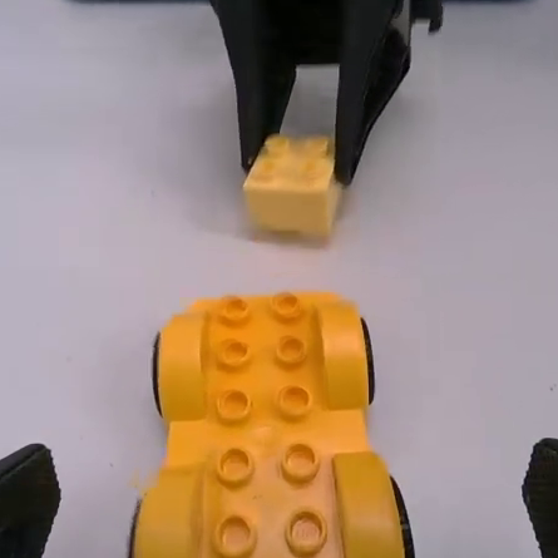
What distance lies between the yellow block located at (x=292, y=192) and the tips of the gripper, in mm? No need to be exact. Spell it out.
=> one hundred eleven millimetres
